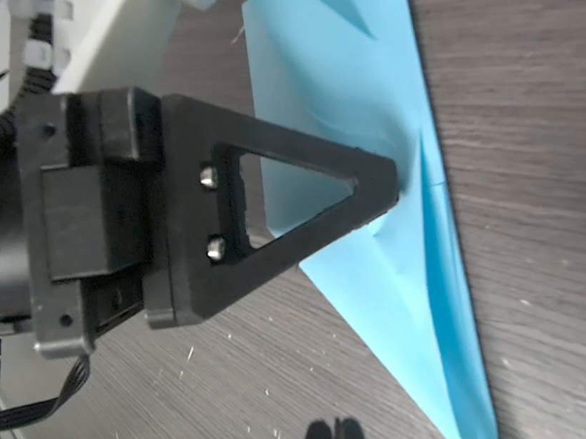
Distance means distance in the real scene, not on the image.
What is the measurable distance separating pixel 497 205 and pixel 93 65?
0.14m

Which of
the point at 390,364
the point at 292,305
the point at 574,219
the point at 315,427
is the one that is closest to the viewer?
the point at 315,427

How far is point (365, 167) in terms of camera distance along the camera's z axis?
0.525 ft

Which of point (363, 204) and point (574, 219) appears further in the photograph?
point (363, 204)

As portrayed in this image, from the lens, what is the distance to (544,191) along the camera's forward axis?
0.13 m

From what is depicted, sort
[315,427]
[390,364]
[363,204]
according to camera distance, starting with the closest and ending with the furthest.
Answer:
[315,427] < [363,204] < [390,364]

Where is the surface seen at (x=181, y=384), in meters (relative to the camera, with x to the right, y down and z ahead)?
(-0.063, 0.089, 0.301)

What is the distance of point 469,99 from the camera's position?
14.9 centimetres

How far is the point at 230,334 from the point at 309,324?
6.2cm

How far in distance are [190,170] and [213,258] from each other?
27 millimetres

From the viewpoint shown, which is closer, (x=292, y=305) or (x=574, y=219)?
(x=574, y=219)

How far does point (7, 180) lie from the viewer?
0.16 meters

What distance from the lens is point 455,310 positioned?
15.9 centimetres

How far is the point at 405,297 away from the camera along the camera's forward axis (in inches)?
6.87

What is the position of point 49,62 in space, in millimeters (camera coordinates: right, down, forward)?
(-83, -52, 171)

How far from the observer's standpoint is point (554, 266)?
0.14 m

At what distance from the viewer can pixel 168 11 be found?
0.570 feet

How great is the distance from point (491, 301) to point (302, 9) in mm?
124

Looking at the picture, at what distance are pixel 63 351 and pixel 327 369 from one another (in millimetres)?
109

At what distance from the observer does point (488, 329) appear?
152 millimetres

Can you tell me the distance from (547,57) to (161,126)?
0.384 feet

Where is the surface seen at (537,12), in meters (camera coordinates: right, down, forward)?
(0.073, -0.058, 0.131)

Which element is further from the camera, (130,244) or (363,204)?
(363,204)
